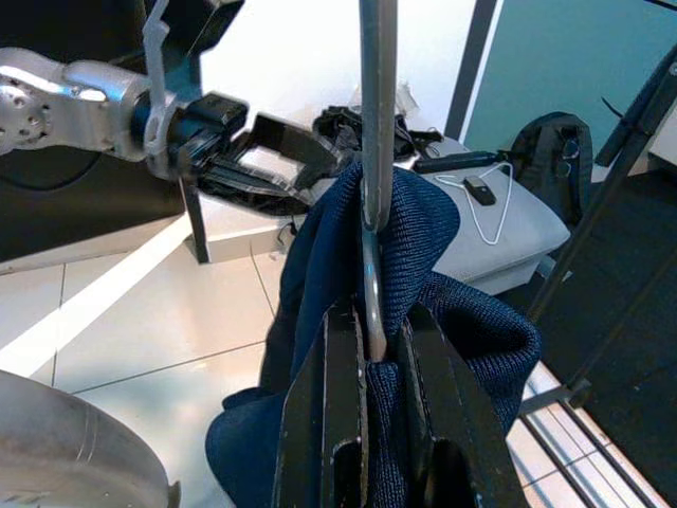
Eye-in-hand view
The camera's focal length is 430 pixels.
Comparing point x=366, y=341 with point x=628, y=129, the object at greater depth is point x=628, y=129.
Seen from the camera, point x=373, y=142 lies at a depth of 0.072 metres.
Comparing how far point x=284, y=474 and point x=545, y=386 are from the camera, the nearer is point x=284, y=474.
Of the two, point x=368, y=389 and point x=553, y=394, the farther is point x=553, y=394.
